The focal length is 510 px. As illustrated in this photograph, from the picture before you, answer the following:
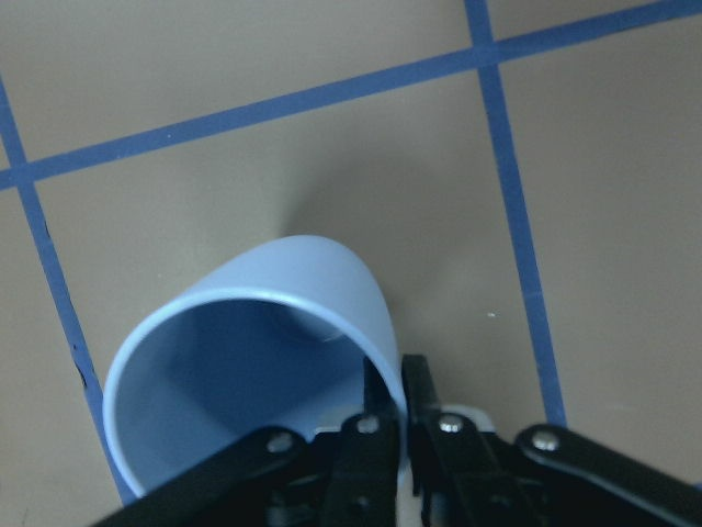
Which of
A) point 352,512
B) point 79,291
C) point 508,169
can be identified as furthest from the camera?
point 79,291

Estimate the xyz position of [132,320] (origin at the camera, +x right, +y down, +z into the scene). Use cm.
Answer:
(-11.9, 3.0, 26.7)

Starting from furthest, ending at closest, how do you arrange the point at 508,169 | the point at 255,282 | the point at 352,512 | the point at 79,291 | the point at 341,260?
1. the point at 79,291
2. the point at 508,169
3. the point at 341,260
4. the point at 255,282
5. the point at 352,512

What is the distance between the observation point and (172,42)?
24.2 centimetres

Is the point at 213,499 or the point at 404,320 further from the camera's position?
the point at 404,320

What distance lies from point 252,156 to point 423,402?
16.4cm

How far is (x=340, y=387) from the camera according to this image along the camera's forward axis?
20.4cm

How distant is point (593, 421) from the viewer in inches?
10.32

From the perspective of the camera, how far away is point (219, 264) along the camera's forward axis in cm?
25.9

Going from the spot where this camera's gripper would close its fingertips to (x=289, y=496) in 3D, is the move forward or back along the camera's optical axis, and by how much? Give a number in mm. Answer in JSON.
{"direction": "back", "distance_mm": 55}

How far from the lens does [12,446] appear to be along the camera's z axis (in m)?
0.28

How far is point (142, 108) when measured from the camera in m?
0.25

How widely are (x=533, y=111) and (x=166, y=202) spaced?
7.18 inches

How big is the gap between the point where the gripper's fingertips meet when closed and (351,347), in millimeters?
81

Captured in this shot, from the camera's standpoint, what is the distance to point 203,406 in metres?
0.17

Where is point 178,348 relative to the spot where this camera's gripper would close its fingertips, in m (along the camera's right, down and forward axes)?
(-0.072, -0.010, 0.013)

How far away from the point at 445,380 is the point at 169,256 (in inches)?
6.07

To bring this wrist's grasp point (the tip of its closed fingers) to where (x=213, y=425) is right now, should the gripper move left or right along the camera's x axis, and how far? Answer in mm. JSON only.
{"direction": "left", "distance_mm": 61}

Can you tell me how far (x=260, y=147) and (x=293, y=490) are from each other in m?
0.18

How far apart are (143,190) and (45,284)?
2.93 inches

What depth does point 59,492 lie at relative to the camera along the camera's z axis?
28.8 cm

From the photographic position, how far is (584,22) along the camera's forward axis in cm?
23.0

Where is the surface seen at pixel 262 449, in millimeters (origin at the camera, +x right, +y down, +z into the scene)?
(-20, 38, 104)

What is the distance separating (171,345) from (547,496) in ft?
0.39

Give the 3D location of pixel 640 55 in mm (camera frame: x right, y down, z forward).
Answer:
(127, -93, 231)

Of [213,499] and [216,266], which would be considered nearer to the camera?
[213,499]
